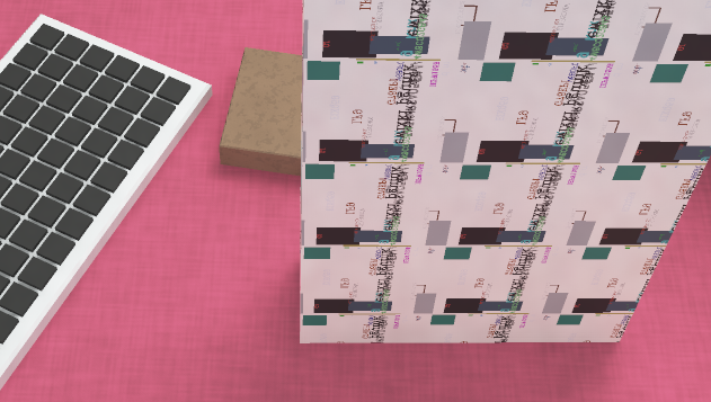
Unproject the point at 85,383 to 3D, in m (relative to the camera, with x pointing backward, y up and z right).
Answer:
(-0.678, -0.102, -0.151)

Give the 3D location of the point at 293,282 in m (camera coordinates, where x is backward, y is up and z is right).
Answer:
(-0.720, -0.048, -0.037)

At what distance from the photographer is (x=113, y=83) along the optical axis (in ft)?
2.544

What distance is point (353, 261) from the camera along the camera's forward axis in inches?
24.54

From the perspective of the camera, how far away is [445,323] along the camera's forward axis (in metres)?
0.682

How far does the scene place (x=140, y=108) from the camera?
767mm

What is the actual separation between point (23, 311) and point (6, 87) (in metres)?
0.166

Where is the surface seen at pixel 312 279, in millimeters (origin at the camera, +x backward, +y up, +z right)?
(-637, -41, -22)

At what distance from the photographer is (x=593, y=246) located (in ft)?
2.023

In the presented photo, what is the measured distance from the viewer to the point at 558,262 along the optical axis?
2.065 ft

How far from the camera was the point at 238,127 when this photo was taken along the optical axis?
75.6cm

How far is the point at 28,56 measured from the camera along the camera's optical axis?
0.785 m

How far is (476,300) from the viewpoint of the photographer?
66.0 centimetres
